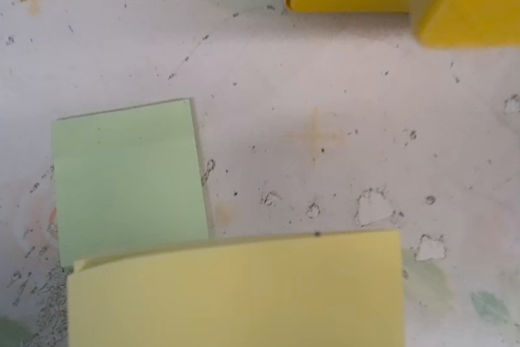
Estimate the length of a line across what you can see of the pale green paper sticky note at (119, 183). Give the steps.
Real size ~ 7.7 cm
Opposite edges: (56, 194), (200, 171)
Size in pixels = sqrt((200 - 56)**2 + (194 - 171)**2) = 146 px
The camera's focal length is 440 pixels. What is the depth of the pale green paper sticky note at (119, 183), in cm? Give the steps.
Depth = focal length * real size / size in pixels = 440 * 7.7 / 146 = 23.2 cm
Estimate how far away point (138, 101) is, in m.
0.248
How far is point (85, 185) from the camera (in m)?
0.235
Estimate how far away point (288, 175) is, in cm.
23.9
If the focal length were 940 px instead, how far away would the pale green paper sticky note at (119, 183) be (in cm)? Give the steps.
Depth = focal length * real size / size in pixels = 940 * 7.7 / 146 = 49.6 cm
